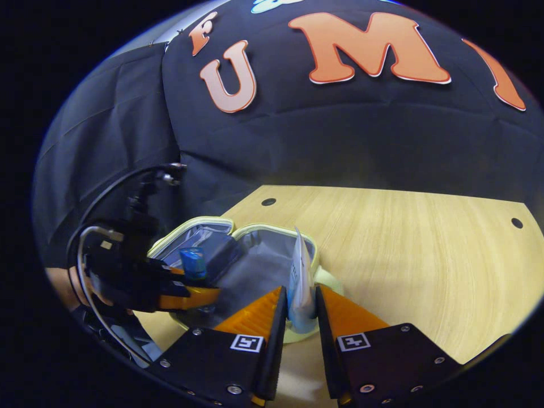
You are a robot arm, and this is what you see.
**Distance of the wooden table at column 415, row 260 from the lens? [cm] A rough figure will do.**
26 cm

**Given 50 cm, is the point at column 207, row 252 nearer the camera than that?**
yes

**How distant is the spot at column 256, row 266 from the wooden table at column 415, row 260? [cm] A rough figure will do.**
34 cm

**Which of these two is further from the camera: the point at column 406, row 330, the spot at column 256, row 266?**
the spot at column 256, row 266

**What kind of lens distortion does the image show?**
Strong fisheye curvature with dark corners

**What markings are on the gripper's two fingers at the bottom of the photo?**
Each has a small square black-and-white marker on it.

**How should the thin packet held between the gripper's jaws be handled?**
Hold it gently but firmly by its sides so it doesn't crumple or slip.

